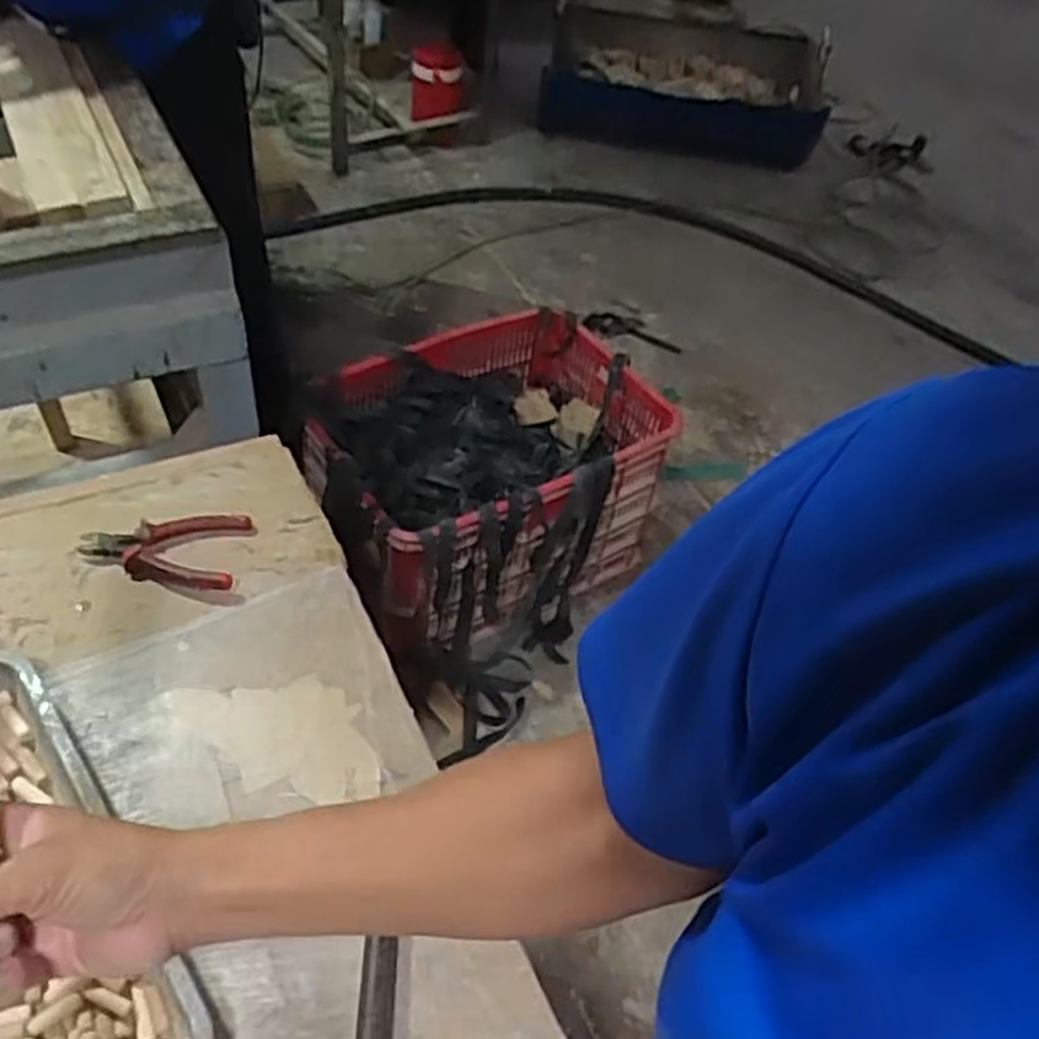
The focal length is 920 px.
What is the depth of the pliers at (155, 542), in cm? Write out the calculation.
Edges: (78, 551), (256, 529)
Physical size parallel to the image plane ≈ 16.7 cm
Apparent size = √((256 − 78)² + (551 − 529)²) = 179 px
Distance from the camera = focal length × physical size ÷ apparent size = 920 × 16.7 ÷ 179 = 85.8 cm
